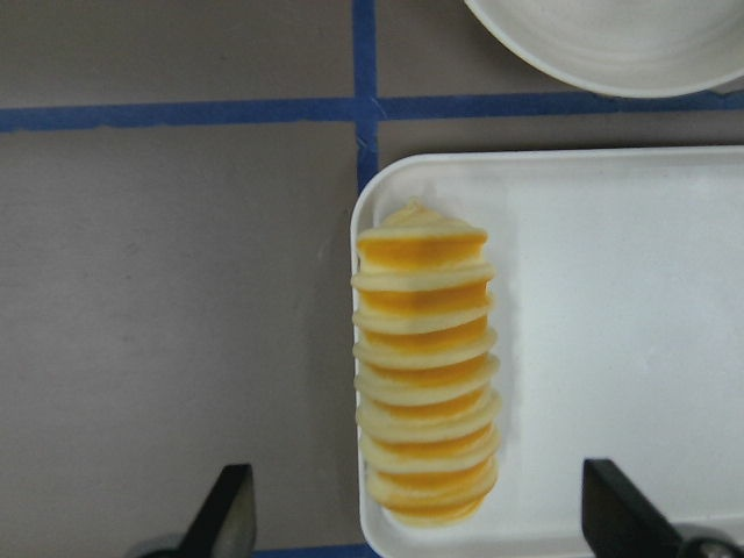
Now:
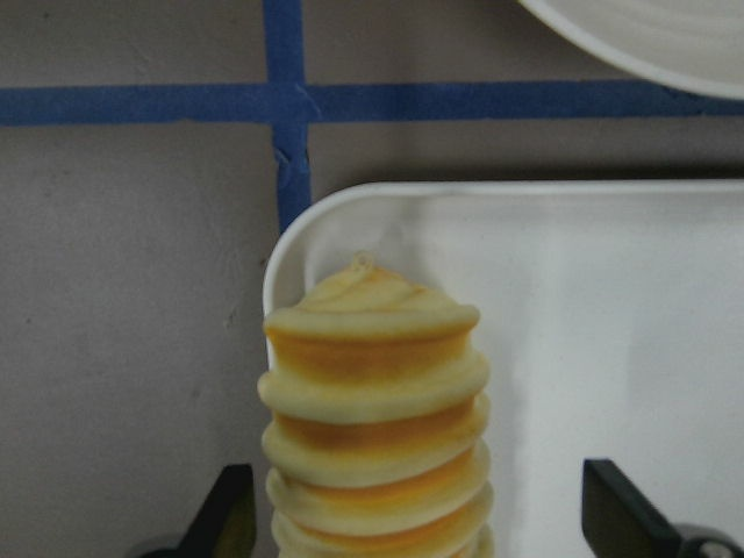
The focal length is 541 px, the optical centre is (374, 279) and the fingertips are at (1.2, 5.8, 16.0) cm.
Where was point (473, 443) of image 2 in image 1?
[487, 313]
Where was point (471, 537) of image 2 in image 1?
[487, 382]
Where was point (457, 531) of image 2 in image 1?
[478, 374]
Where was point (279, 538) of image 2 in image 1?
[363, 382]
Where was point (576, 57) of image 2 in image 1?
[539, 79]
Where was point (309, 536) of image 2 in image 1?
[384, 378]
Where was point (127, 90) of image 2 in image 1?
[268, 102]
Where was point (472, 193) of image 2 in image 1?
[481, 159]
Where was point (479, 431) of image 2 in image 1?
[490, 308]
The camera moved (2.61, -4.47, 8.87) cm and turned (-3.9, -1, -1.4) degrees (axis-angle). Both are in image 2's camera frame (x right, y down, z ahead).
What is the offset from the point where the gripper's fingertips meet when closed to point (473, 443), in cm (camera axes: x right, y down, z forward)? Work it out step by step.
Same point in image 1: (487, 313)
Lens distortion: small
Without the rotation = (487, 313) rotated by (3.9, 1, 1.4) degrees = (496, 279)
Disparity in y = 279 - 443 = -164 px
Pixels from centre = 279 - 279 = 0 px
Depth = (focal length * move down - pixels from centre * move ahead) / disparity = (541 * (-4.47) - 0 * 8.87) / (-164) = (-2418.27 - 0) / (-164) = -2418.27 / (-164) = 14.7 cm
Right of the camera = (x - centre x) * depth / focal length = (473 - 374) * 14.7 / 541 = 2.7 cm
Down from the camera = (y - centre y) * depth / focal length = (443 - 279) * 14.7 / 541 = 4.5 cm
Offset = (right, down, depth) - fingertips = (2.7, 4.5, 14.7) - (1.2, 5.8, 16.0) = (1.5, -1.3, -1.3) cm
If I closed now, would that point be between the fingertips? maybe
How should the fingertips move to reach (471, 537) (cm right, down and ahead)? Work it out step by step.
Same point in image 1: (487, 382)
Lens distortion: small
Without the rotation = (487, 382) rotated by (3.9, 1, 1.4) degrees = (494, 347)
Disparity in y = 347 - 537 = -190 px
Pixels from centre = 347 - 279 = 68 px
Depth = (focal length * move down - pixels from centre * move ahead) / disparity = (541 * (-4.47) - 68 * 8.87) / (-190) = (-2418.27 - 603.16) / (-190) = -3021.43 / (-190) = 15.9 cm
Right of the camera = (x - centre x) * depth / focal length = (471 - 374) * 15.9 / 541 = 2.9 cm
Down from the camera = (y - centre y) * depth / focal length = (537 - 279) * 15.9 / 541 = 7.6 cm
Offset = (right, down, depth) - fingertips = (2.9, 7.6, 15.9) - (1.2, 5.8, 16.0) = (1.7, 1.8, -0.1) cm
If I closed now, would that point be between the fingertips? no
